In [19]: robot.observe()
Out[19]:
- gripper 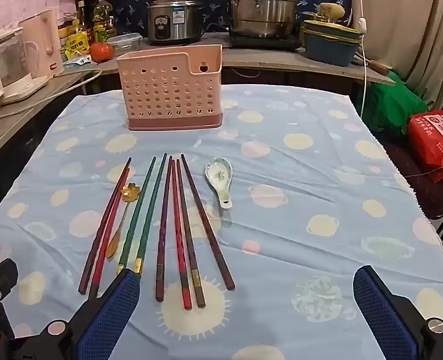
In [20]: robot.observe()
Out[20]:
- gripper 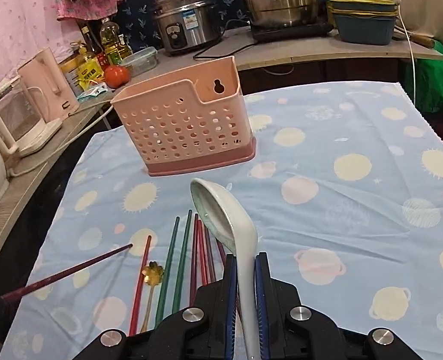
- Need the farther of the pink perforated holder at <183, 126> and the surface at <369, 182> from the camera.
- the pink perforated holder at <183, 126>
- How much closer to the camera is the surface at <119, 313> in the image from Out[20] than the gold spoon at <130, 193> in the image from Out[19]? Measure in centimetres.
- 8.4 cm
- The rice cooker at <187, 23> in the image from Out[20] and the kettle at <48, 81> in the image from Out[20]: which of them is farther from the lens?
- the rice cooker
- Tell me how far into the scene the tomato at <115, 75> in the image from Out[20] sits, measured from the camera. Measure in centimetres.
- ~85.5 cm
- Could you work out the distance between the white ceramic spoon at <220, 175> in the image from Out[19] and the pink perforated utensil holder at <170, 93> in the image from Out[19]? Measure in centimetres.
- ~18.8 cm
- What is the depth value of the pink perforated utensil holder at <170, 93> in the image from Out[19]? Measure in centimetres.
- ~44.6 cm
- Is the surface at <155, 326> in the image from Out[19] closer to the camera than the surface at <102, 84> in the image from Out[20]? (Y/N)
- Y
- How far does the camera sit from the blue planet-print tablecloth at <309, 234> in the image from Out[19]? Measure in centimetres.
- ~28.5 cm
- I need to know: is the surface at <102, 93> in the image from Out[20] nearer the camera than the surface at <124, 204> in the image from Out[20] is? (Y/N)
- N
